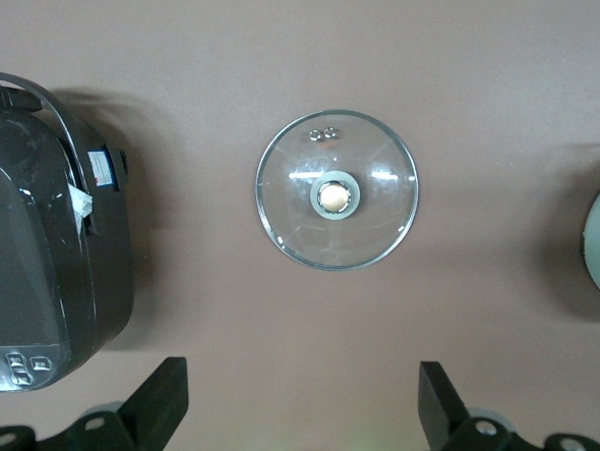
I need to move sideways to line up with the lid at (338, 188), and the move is 2.2 cm right.
